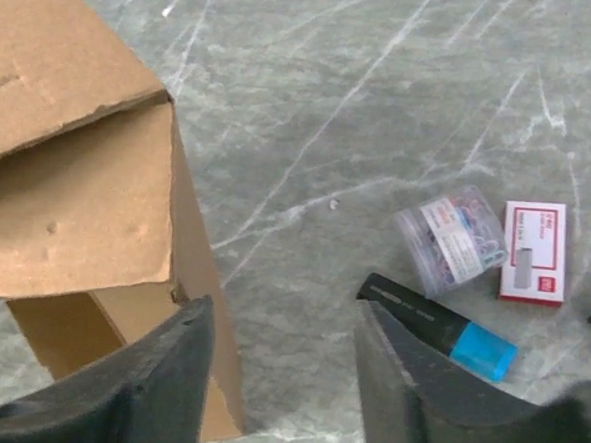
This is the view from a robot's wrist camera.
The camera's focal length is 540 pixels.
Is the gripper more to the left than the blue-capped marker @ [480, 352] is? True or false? True.
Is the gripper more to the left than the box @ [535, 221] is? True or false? True.
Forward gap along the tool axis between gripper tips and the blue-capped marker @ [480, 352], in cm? 8.0 cm.
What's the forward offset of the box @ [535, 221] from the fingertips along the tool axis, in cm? 16.0 cm.
